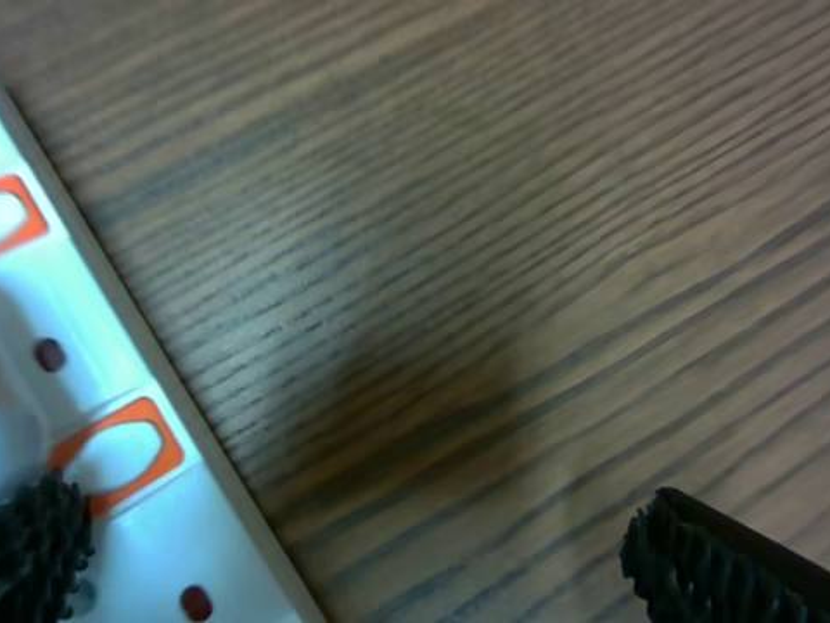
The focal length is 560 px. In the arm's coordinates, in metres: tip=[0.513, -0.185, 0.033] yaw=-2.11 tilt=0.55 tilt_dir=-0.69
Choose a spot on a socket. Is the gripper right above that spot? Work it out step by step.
Socket: pixel (199, 537)
Where the gripper would land: (360, 478)
Offset right in the picture ≈ -0.032 m
Offset up in the picture ≈ -0.007 m
Picture right, in the arm's axes = (cos(yaw), sin(yaw)) = (cos(-2.11), sin(-2.11)) = (-0.513, -0.858)
Picture up, in the arm's axes = (-sin(yaw), cos(yaw)) = (0.858, -0.513)
Move = offset right × picture right + offset up × picture up = -0.032 × (-0.513, -0.858) + (-0.007) × (0.858, -0.513) = (0.010, 0.031) m
Target = tip + move = (0.513, -0.185) + (0.010, 0.031) = (0.523, -0.154) m
Distance to move = √(0.010² + 0.031²) = 0.033 m
Lined up (within 0.02 m)? 0.033 ≥ 0.02, so no
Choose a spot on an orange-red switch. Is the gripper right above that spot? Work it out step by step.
Orange-red switch: pixel (113, 452)
Where the gripper would land: (360, 478)
Offset right in the picture ≈ -0.047 m
Offset up in the picture ≈ 0.009 m
Picture right, in the arm's axes = (cos(yaw), sin(yaw)) = (cos(-2.11), sin(-2.11)) = (-0.513, -0.858)
Picture up, in the arm's axes = (-sin(yaw), cos(yaw)) = (0.858, -0.513)
Move = offset right × picture right + offset up × picture up = -0.047 × (-0.513, -0.858) + 0.009 × (0.858, -0.513) = (0.032, 0.036) m
Target = tip + move = (0.513, -0.185) + (0.032, 0.036) = (0.545, -0.149) m
Distance to move = √(0.032² + 0.036²) = 0.048 m
Lined up (within 0.02 m)? 0.048 ≥ 0.02, so no
